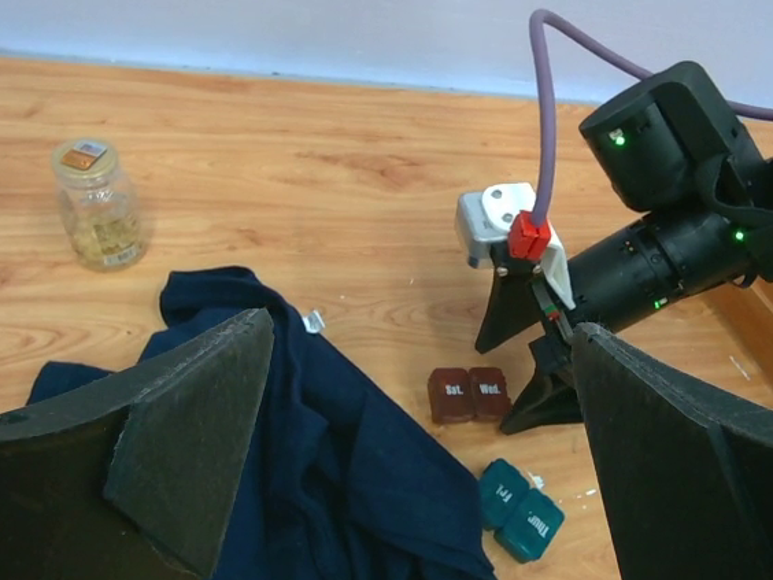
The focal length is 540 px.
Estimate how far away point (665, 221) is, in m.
0.32
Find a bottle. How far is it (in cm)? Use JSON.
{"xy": [95, 192], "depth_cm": 36.2}
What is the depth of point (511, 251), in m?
0.28
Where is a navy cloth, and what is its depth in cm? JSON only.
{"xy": [351, 497], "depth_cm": 30.3}
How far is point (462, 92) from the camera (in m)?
0.72
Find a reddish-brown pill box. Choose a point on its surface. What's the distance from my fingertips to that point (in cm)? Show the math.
Where the fingertips would meet: at (419, 329), depth: about 14.9 cm
Reddish-brown pill box: at (451, 402), depth: about 38.6 cm
Forward = object depth - fingertip depth = 38.6 - 14.9 = 23.7 cm
Right of the fingertips: about 2.2 cm
Down from the fingertips: about 8.2 cm
Straight-line distance = sqrt(forward^2 + right^2 + down^2) = sqrt(23.7^2 + 2.2^2 + 8.2^2) = 25.2 cm
